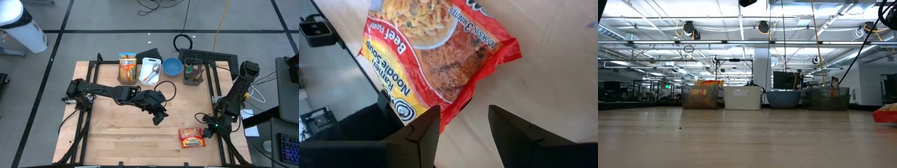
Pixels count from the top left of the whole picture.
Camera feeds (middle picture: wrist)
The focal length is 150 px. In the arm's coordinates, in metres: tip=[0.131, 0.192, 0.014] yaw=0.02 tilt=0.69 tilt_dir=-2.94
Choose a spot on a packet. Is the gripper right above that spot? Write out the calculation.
Packet: at (434, 56)
Going straight down, the gripper lands at: (476, 99)
Offset right in the image: about -0.035 m
Offset up in the image: about 0.032 m
Image right, in the arm's axes = (cos(yaw), sin(yaw)) = (cos(0.02), sin(0.02)) = (1.000, 0.020)
Image up, in the arm's axes = (-sin(yaw), cos(yaw)) = (-0.020, 1.000)
Move = offset right * image right + offset up * image up = -0.035 * (1.000, 0.020) + 0.032 * (-0.020, 1.000) = (-0.036, 0.031) m
New position = tip + move = (0.131, 0.192) + (-0.036, 0.031) = (0.095, 0.223) m
Length of the move = sqrt((-0.036)^2 + 0.031^2) = 0.048 m
Lined up (within 0.02 m)? 0.048 >= 0.02, so no
